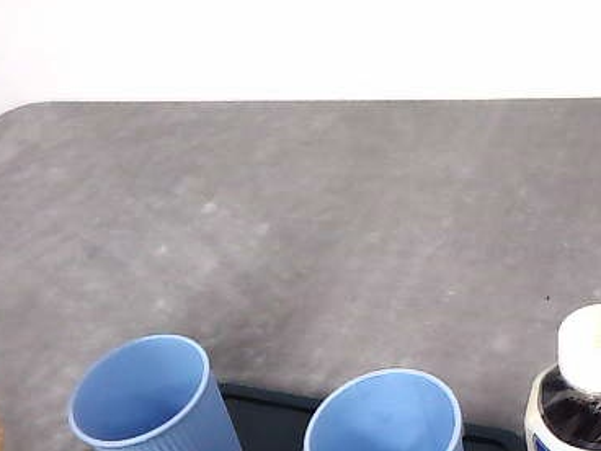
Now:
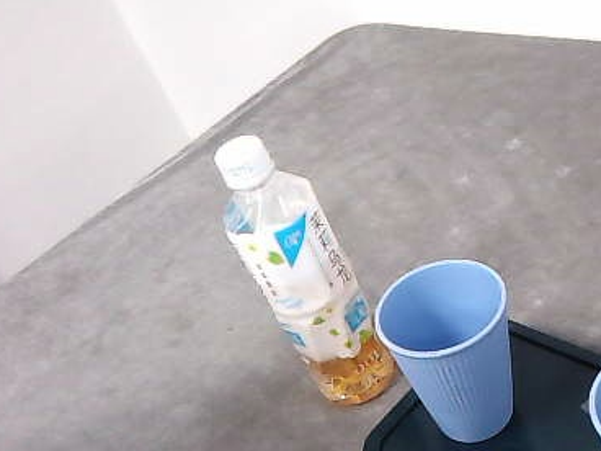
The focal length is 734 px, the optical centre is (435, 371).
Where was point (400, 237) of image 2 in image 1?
[102, 320]
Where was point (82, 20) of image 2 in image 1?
out of view
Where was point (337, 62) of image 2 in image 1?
[3, 146]
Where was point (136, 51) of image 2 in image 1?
out of view
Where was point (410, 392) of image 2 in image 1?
out of view
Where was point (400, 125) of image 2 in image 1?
[85, 202]
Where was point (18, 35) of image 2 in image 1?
out of view
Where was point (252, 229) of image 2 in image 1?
out of view
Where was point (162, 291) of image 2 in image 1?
out of view
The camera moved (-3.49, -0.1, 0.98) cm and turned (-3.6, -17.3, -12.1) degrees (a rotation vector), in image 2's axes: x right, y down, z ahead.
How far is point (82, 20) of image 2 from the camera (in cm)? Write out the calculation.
Same point in image 1: out of view, so can't triangulate
Depth by eye ~ 124.0 cm
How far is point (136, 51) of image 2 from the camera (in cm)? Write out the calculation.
Same point in image 1: out of view, so can't triangulate
Depth by eye ~ 132.3 cm
